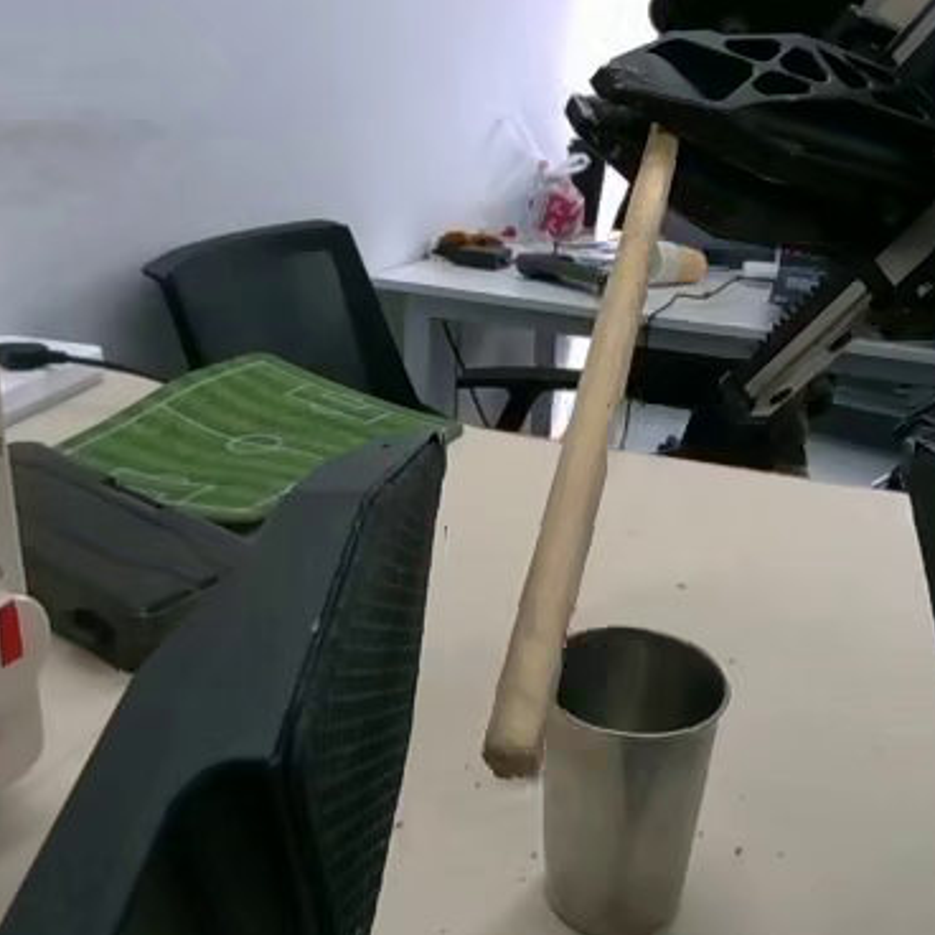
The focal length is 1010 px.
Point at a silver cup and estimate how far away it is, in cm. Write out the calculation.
Position in the image: (639, 707)
Edges: (584, 932), (656, 633)
Span in the image = sqrt((656 - 584)^2 + (932 - 633)^2) = 308 px
Physical span ≈ 9.5 cm
Depth = focal length * physical span / span in the image = 1010 * 9.5 / 308 = 31.2 cm
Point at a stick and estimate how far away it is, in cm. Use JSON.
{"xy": [514, 745], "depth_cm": 7.9}
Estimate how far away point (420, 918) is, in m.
0.313
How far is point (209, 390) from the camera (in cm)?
75.7
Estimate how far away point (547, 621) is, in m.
0.089
